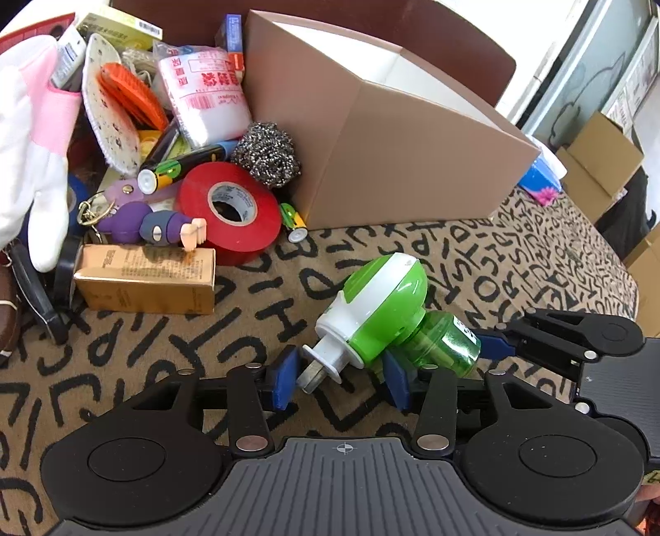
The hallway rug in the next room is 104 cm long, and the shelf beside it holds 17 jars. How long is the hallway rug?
The hallway rug is 104 cm long.

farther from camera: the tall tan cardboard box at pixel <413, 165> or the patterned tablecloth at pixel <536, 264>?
I'd go with the patterned tablecloth.

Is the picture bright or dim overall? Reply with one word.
Bright

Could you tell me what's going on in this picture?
A black two-jawed gripper is positioned around a green and white plug-in device with a clear green bottle, with a pile of assorted household items and an open brown box behind it on a patterned cloth.

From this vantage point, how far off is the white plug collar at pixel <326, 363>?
I'd say 0.135 metres.

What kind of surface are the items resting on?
A brown cloth with black squiggly markings

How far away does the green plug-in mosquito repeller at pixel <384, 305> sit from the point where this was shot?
Its depth is about 0.134 metres.

